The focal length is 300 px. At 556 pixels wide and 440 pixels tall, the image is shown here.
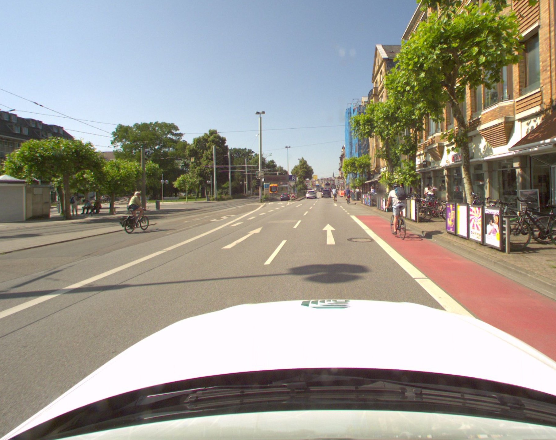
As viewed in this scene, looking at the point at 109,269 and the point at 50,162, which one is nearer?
the point at 109,269

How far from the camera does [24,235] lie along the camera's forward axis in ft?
53.9

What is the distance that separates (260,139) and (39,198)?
25.1 metres

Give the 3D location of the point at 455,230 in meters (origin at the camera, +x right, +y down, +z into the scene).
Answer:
(5.25, 0.33, 8.18)

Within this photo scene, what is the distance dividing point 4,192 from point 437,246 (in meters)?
26.5

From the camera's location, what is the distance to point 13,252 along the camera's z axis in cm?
1086

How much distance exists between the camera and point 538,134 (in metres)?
7.79

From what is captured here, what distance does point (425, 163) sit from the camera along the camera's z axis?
72.9ft

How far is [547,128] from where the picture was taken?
7.65 meters

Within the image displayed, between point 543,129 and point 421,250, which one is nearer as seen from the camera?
point 421,250

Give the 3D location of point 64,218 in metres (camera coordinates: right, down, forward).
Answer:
(-16.79, -0.30, 26.91)

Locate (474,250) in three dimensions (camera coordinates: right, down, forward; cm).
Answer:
(469, 73, 657)

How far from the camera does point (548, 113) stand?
9.26 metres

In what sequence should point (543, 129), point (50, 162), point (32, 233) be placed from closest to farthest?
1. point (543, 129)
2. point (32, 233)
3. point (50, 162)

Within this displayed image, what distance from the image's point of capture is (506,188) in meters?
13.5

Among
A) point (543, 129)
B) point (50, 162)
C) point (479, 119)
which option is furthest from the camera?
point (50, 162)

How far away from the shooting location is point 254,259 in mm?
7232

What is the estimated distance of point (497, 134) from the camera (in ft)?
39.6

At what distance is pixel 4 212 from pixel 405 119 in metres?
26.0

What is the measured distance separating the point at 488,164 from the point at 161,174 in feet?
98.0

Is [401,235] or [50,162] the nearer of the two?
[401,235]

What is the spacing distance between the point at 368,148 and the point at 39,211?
4115 centimetres

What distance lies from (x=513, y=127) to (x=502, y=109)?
931mm
